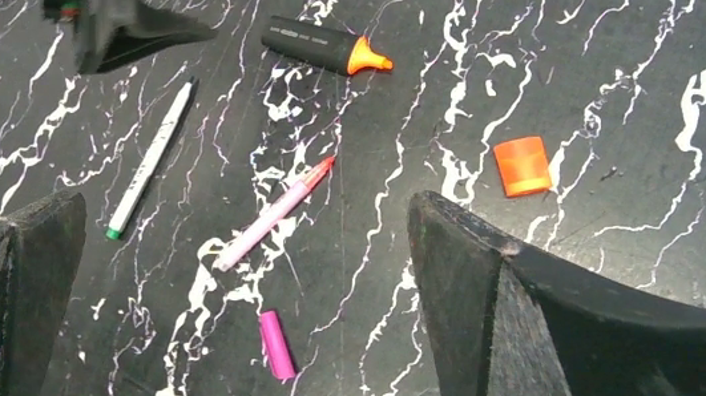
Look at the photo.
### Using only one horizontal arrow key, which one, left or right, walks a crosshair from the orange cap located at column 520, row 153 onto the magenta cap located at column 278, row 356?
left

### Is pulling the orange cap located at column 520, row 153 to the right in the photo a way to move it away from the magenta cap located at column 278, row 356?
yes

